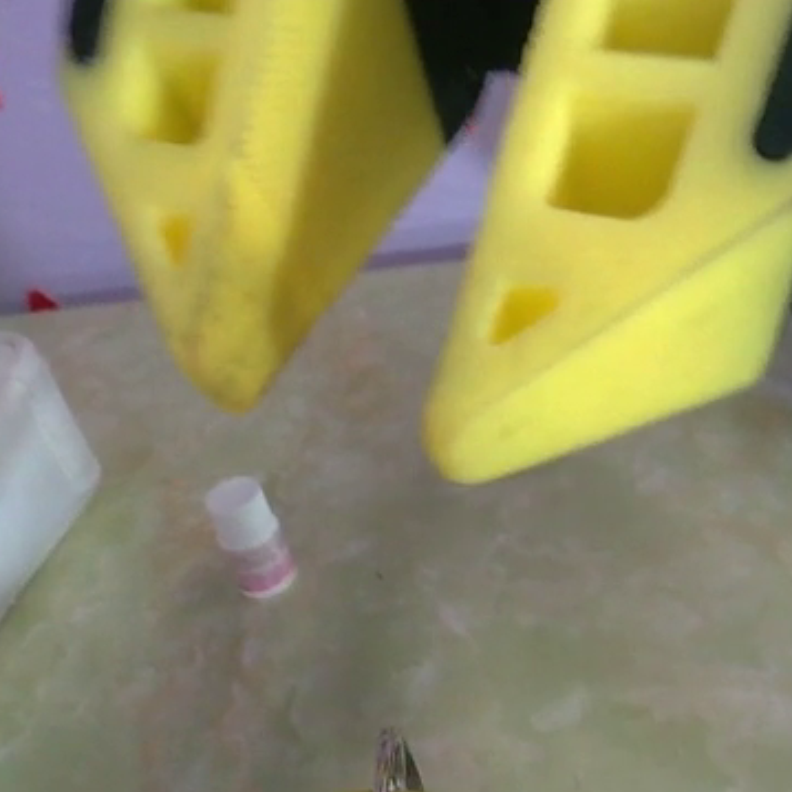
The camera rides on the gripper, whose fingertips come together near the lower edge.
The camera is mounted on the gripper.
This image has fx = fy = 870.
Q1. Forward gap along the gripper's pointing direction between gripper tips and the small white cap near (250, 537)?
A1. Roughly 25.8 cm

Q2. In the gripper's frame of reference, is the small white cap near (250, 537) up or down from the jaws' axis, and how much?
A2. Down 12.2 cm

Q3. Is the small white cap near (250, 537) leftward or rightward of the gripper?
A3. Left

